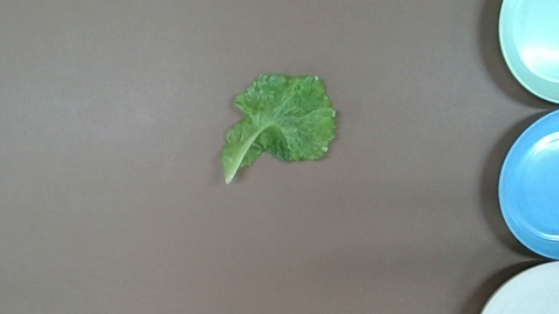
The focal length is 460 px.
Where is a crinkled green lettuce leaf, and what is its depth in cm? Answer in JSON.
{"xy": [288, 122], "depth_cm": 57.9}
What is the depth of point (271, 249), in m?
0.623
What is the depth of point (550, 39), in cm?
55.6
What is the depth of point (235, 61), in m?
0.585
